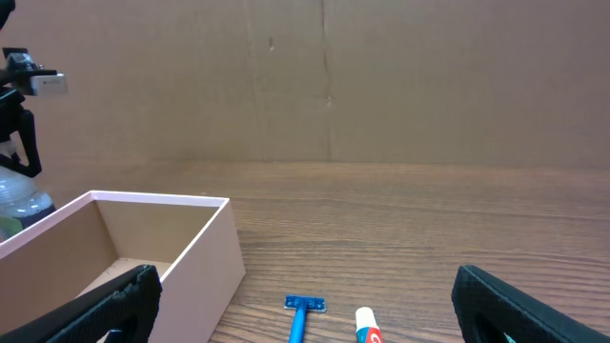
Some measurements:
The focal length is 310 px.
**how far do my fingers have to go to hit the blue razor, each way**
right: 0 mm, then down: 180 mm, then forward: 154 mm

